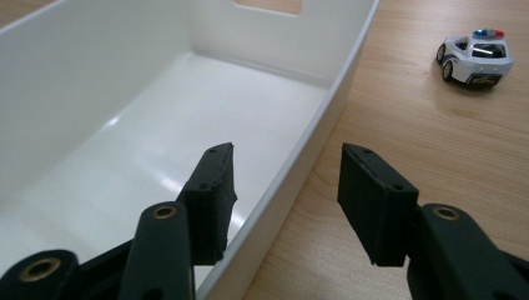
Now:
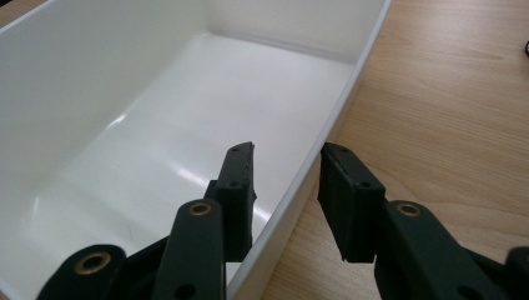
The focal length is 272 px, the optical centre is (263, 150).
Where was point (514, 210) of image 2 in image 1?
hidden
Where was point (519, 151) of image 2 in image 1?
[417, 143]
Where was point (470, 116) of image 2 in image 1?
[382, 113]
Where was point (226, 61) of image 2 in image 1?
[175, 65]
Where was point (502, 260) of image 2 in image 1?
hidden
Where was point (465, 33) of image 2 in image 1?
[391, 42]
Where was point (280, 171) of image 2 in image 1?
hidden
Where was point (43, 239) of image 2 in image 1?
out of view
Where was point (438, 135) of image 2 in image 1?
[352, 129]
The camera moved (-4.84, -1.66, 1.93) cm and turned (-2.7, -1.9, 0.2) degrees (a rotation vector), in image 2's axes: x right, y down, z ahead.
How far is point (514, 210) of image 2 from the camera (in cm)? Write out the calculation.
Match in image 1: hidden, so can't triangulate
Estimated depth ≈ 15.9 cm
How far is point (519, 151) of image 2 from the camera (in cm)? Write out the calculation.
Match in image 1: (417, 143)
Lens distortion: small
Corrected for the turn = (417, 143) rotated by (2.7, 1.9, -0.2) degrees = (429, 129)
Parallax in x = 429 - 519 = -90 px
Pixels from centre = 429 - 263 = 166 px
Depth = (focal length × move right - pixels from centre × move ahead) / parallax = (272 × (-4.84) - 166 × 1.93) / (-90) = (-1316.48 - 320.38) / (-90) = -1636.86 / (-90) = 18.2 cm
